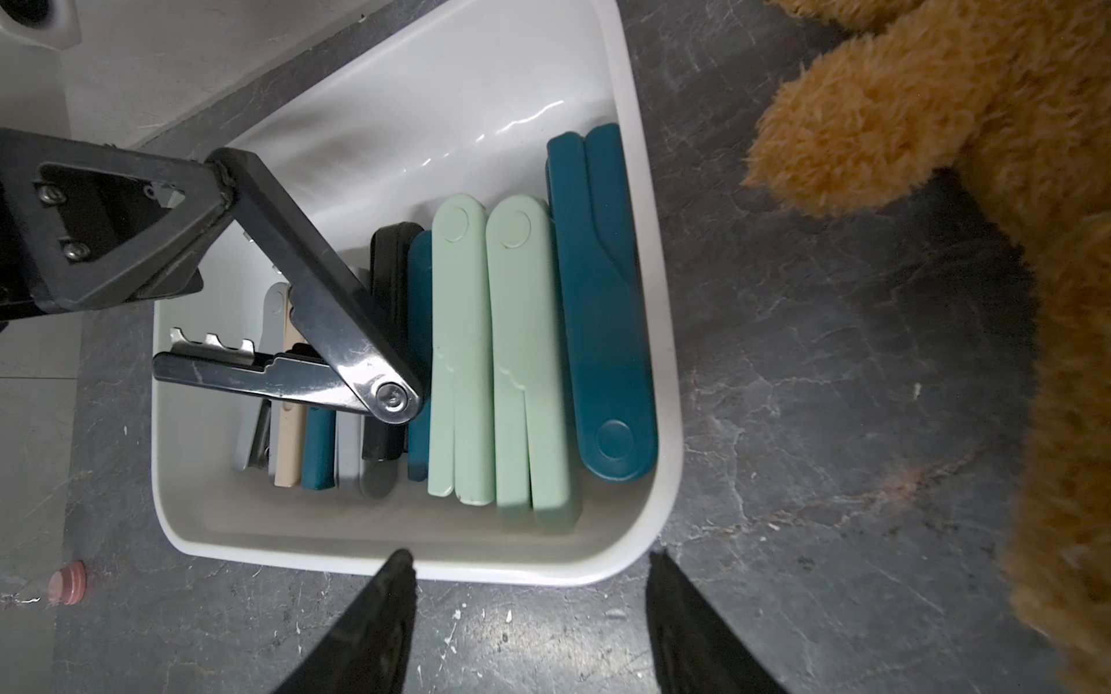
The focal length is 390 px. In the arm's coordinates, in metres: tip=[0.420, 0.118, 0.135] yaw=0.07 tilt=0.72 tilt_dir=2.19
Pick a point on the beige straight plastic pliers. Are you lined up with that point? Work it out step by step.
Beige straight plastic pliers: pixel (289, 451)
Spot straight below the gripper: (633, 481)
Offset right in the picture ≈ -0.218 m
Offset up in the picture ≈ 0.006 m
Picture right, in the arm's axes = (cos(yaw), sin(yaw)) = (cos(0.07), sin(0.07)) = (0.998, 0.070)
Picture up, in the arm's axes = (-sin(yaw), cos(yaw)) = (-0.070, 0.998)
Move = offset right × picture right + offset up × picture up = -0.218 × (0.998, 0.070) + 0.006 × (-0.070, 0.998) = (-0.218, -0.009) m
New position = tip + move = (0.420, 0.118) + (-0.218, -0.009) = (0.202, 0.109) m
Distance to move = √((-0.218)² + (-0.009)²) = 0.218 m
Lined up (within 0.02 m)? 0.218 ≥ 0.02, so no
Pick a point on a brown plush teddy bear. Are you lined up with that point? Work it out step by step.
Brown plush teddy bear: pixel (961, 151)
Spot straight below the gripper: (633, 481)
Offset right in the picture ≈ 0.121 m
Offset up in the picture ≈ 0.118 m
Picture right, in the arm's axes = (cos(yaw), sin(yaw)) = (cos(0.07), sin(0.07)) = (0.998, 0.070)
Picture up, in the arm's axes = (-sin(yaw), cos(yaw)) = (-0.070, 0.998)
Move = offset right × picture right + offset up × picture up = 0.121 × (0.998, 0.070) + 0.118 × (-0.070, 0.998) = (0.112, 0.126) m
New position = tip + move = (0.420, 0.118) + (0.112, 0.126) = (0.532, 0.244) m
Distance to move = √(0.112² + 0.126²) = 0.169 m
Lined up (within 0.02 m)? 0.169 ≥ 0.02, so no
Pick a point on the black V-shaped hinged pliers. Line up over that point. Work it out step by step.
Black V-shaped hinged pliers: pixel (315, 283)
Spot straight below the gripper: (633, 481)
Offset right in the picture ≈ -0.121 m
Offset up in the picture ≈ 0.087 m
Picture right, in the arm's axes = (cos(yaw), sin(yaw)) = (cos(0.07), sin(0.07)) = (0.998, 0.070)
Picture up, in the arm's axes = (-sin(yaw), cos(yaw)) = (-0.070, 0.998)
Move = offset right × picture right + offset up × picture up = -0.121 × (0.998, 0.070) + 0.087 × (-0.070, 0.998) = (-0.127, 0.078) m
New position = tip + move = (0.420, 0.118) + (-0.127, 0.078) = (0.293, 0.196) m
Distance to move = √((-0.127)² + 0.078²) = 0.149 m
Lined up already (within 0.02 m)? 0.149 ≥ 0.02, so no
